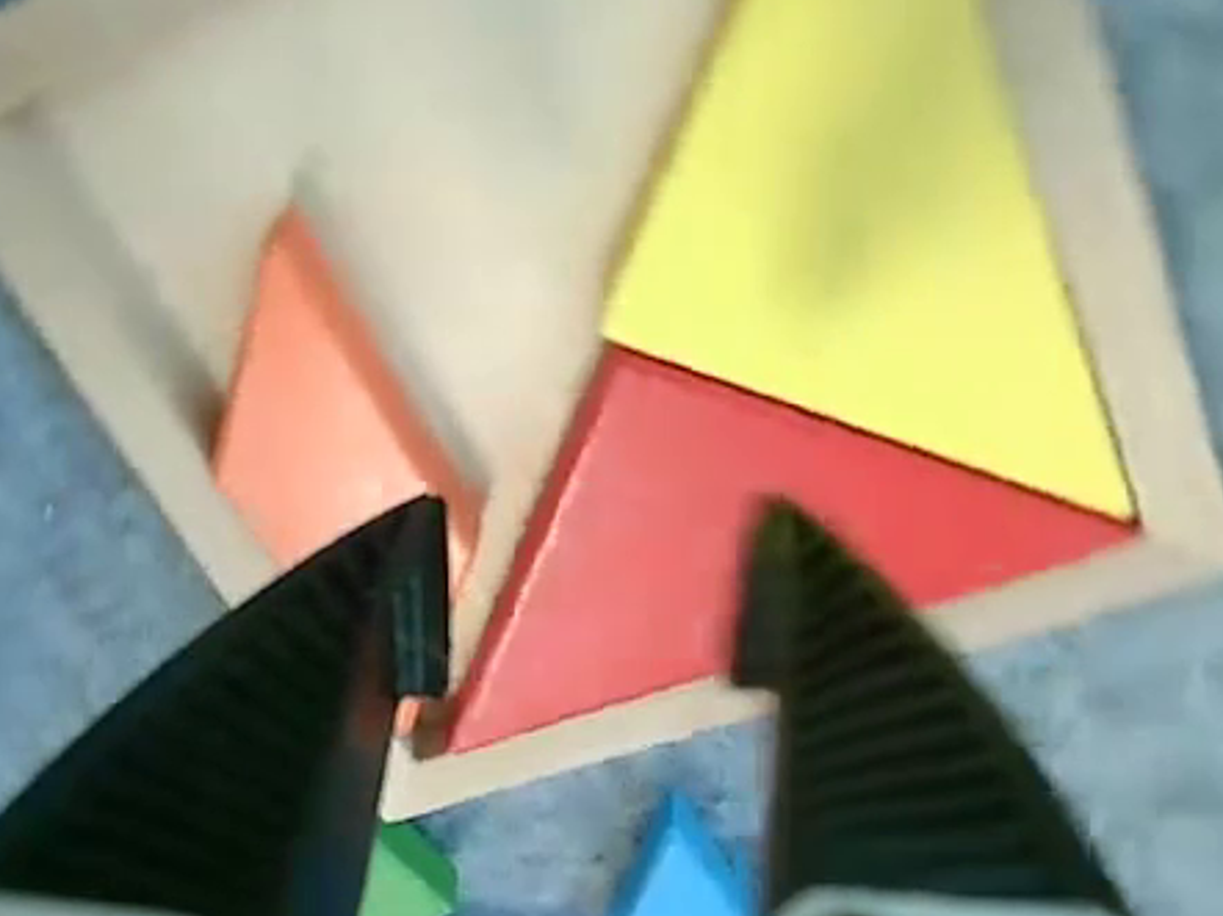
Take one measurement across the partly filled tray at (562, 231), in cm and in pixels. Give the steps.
True size ~ 12.1 cm
Edge pixels: (68, 376), (1109, 71)
Size in pixels = sqrt((1109 - 68)**2 + (376 - 71)**2) = 1085 px
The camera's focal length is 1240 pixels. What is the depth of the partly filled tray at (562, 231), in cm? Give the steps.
Depth = focal length * true size / size in pixels = 1240 * 12.1 / 1085 = 13.8 cm
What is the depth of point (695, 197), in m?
0.133
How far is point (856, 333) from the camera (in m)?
0.139
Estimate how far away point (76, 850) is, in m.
0.079
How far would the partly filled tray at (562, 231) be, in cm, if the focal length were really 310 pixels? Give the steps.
Depth = focal length * true size / size in pixels = 310 * 12.1 / 1085 = 3.5 cm
